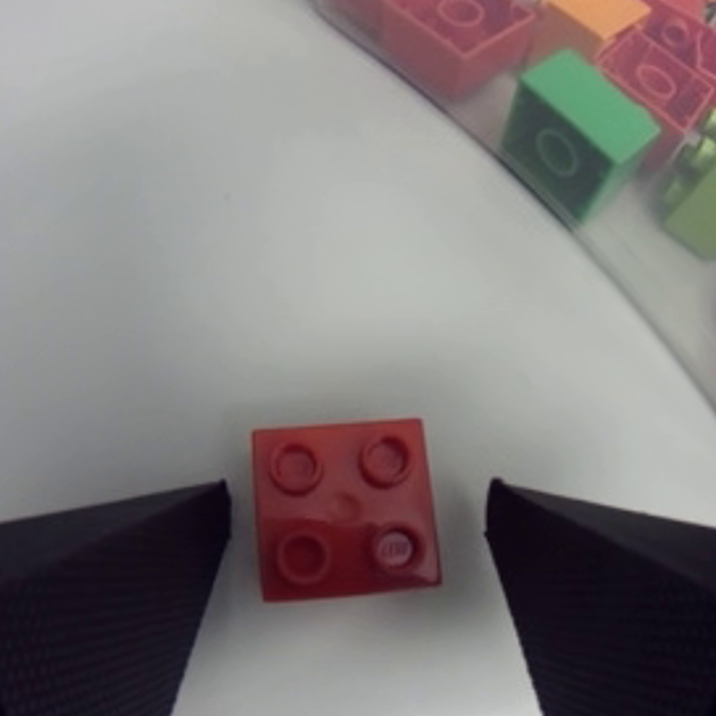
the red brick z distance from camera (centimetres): 10
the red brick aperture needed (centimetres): 3
